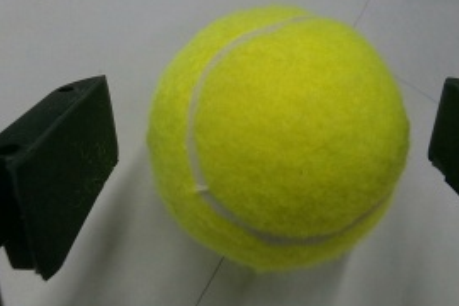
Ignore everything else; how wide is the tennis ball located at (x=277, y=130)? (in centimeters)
5.6 cm

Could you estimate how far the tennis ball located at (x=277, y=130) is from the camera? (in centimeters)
6.8 cm

